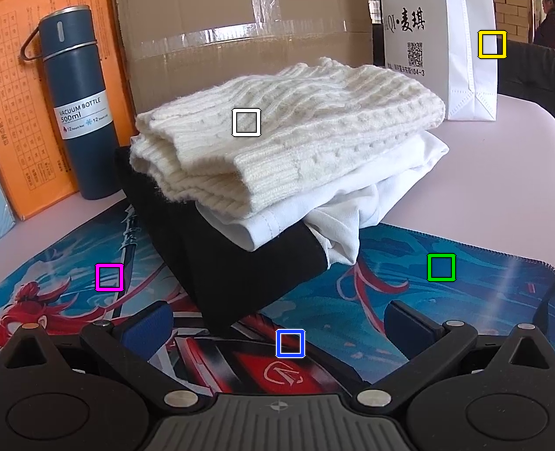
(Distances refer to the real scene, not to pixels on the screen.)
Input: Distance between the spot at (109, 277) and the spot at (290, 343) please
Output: Around 0.142m
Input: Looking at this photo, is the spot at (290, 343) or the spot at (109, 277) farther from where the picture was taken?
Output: The spot at (109, 277)
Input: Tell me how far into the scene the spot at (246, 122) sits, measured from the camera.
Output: Around 0.249m
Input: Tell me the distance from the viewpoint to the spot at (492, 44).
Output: Around 0.389m
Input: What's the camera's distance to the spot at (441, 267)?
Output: Around 0.183m
